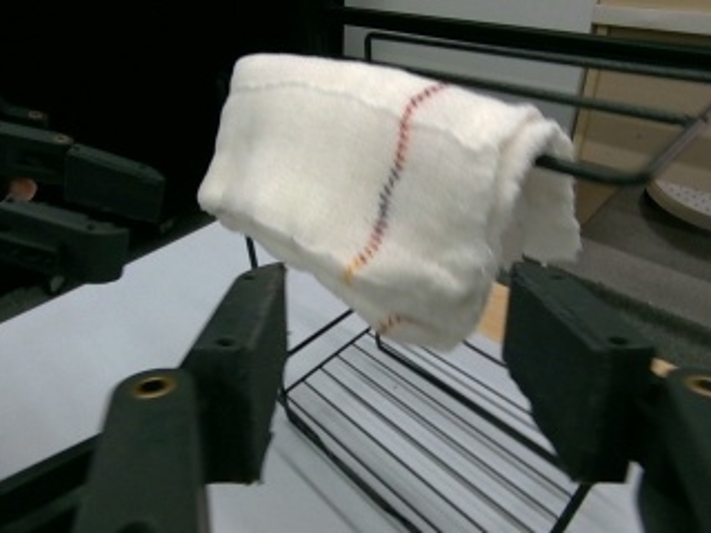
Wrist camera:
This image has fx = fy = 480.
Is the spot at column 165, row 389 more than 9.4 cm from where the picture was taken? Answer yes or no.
No.
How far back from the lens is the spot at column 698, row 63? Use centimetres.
78.9 cm.
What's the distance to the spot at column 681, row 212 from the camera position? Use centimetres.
155.2 cm.
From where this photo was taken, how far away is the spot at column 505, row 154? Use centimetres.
12.6 cm.
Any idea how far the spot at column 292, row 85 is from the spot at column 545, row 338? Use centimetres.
12.9 cm.
